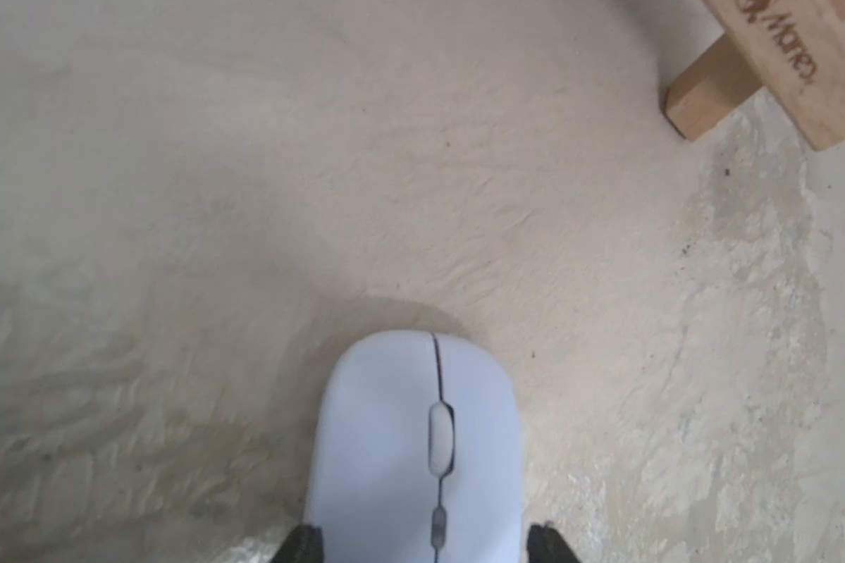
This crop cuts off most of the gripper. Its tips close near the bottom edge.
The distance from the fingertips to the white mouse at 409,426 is 2.7 cm.
